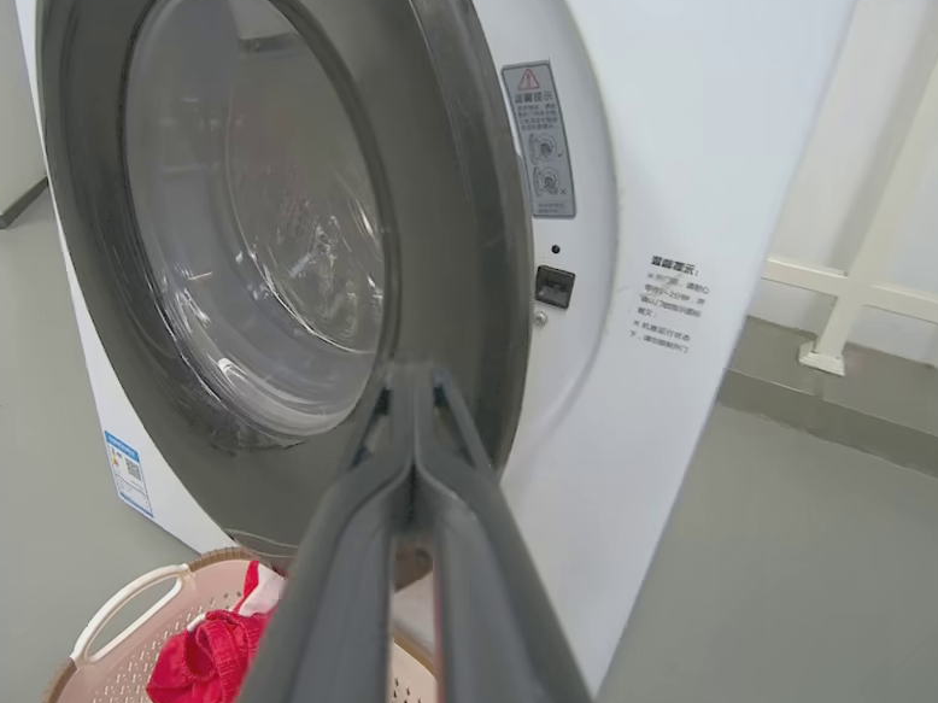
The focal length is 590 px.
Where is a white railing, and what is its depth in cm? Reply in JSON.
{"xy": [857, 288], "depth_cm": 110.2}
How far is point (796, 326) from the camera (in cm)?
129.2
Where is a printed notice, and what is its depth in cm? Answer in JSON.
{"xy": [669, 300], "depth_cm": 32.2}
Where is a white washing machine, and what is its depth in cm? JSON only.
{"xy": [434, 71], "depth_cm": 23.1}
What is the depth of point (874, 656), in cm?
70.8
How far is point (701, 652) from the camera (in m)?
0.707
